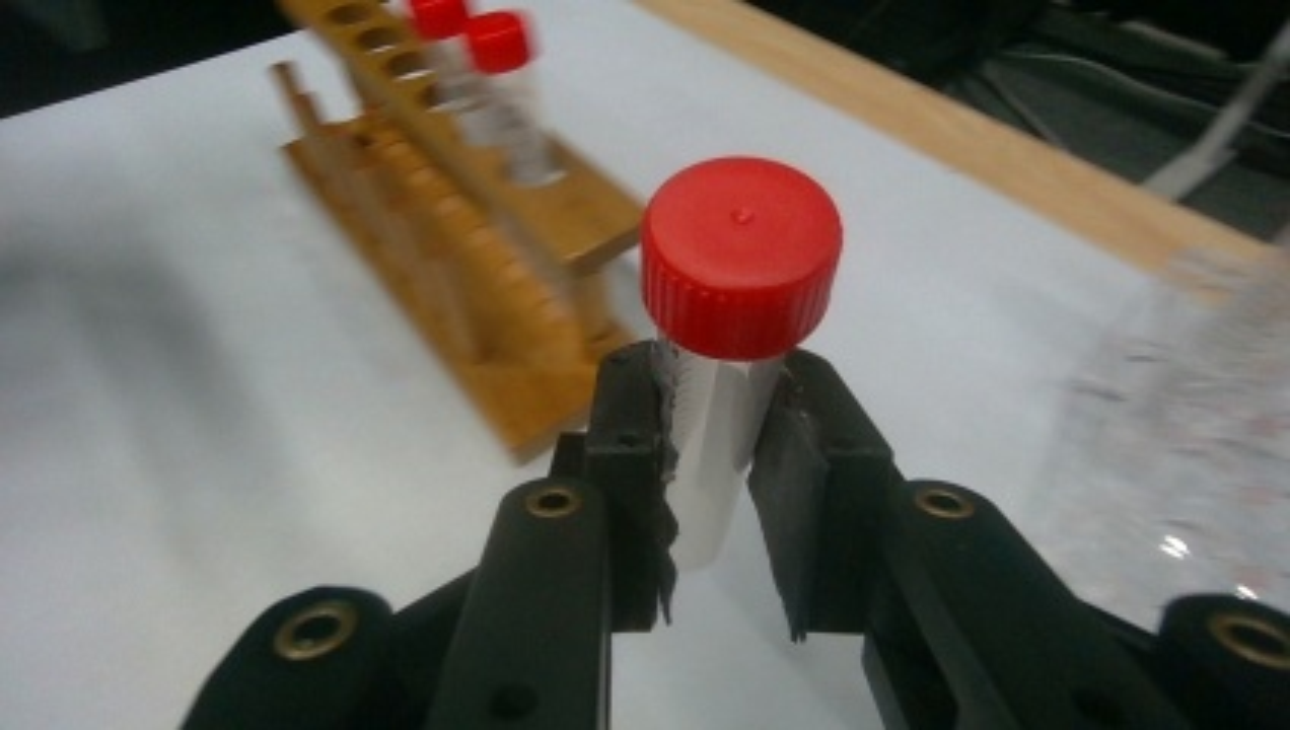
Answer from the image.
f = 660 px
[request] Give me the width of the red cap near x=740, y=229, please. (Unit: m)
[reply] 0.019 m.
[request] Where along the depth axis is the red cap near x=740, y=229, counting from the camera in m?
[reply] 0.064 m.
